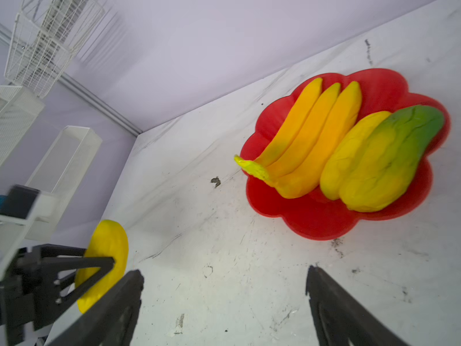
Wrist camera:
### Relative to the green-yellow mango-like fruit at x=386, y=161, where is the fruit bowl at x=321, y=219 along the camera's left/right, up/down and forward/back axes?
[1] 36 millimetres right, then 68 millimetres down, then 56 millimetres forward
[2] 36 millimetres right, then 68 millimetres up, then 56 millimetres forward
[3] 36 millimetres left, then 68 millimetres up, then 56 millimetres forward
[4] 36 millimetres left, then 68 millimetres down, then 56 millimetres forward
4

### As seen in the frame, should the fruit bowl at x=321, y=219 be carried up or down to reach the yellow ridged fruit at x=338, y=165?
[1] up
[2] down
1

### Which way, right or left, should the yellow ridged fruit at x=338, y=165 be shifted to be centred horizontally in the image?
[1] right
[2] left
2

